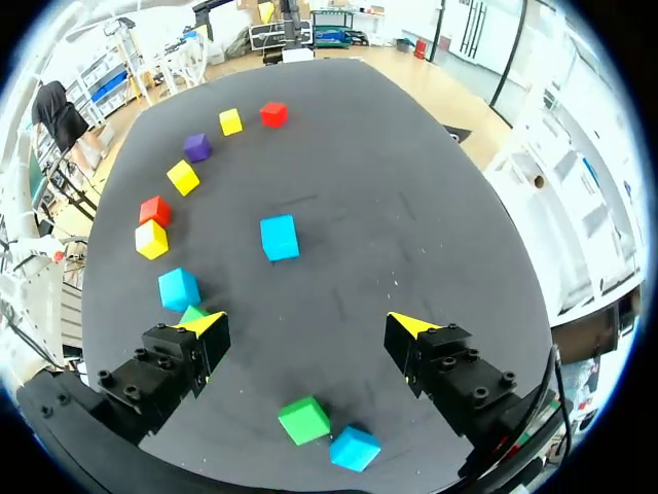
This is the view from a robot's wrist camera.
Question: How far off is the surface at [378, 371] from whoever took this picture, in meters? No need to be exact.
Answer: That's 0.16 m.

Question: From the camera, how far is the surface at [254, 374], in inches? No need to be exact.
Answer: Maybe 6 in.

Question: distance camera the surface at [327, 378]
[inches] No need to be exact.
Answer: Estimated at 6 in.

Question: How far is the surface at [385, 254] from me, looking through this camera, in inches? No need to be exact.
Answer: Approximately 8 in.

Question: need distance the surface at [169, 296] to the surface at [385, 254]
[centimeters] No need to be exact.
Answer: About 21 cm, straight-line.

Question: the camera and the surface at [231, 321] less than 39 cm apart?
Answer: Yes.

